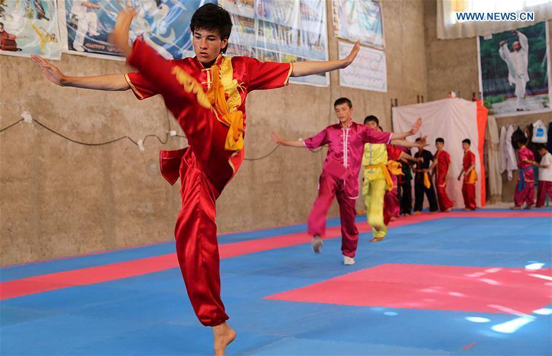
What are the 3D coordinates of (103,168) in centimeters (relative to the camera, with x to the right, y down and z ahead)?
(-232, -13, 759)

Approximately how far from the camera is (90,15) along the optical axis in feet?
24.2

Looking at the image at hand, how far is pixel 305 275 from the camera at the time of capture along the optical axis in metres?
4.79

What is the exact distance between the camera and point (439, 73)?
1519cm

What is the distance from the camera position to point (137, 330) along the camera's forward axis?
10.2 feet

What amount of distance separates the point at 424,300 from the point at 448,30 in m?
12.7

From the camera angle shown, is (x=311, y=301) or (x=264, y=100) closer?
(x=311, y=301)

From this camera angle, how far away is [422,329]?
283 centimetres

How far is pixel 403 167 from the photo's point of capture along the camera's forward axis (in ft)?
38.2

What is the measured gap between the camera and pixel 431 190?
11859 millimetres

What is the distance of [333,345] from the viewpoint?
2635mm

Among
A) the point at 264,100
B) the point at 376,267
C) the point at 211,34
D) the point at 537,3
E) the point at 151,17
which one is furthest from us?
the point at 537,3

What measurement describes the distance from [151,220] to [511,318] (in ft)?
19.7

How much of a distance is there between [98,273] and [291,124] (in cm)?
595

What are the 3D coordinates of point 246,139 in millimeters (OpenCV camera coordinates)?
(-502, -671, 9719)

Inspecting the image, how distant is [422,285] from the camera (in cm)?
407

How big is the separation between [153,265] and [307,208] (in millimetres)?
5523

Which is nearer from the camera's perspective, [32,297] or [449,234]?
[32,297]

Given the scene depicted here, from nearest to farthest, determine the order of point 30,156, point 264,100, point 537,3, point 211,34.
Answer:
point 211,34
point 30,156
point 264,100
point 537,3

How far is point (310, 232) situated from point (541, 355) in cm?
275

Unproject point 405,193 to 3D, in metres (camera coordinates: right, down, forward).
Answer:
(2.61, 0.30, 11.41)

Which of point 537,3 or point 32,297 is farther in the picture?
point 537,3

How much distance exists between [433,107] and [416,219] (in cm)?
348
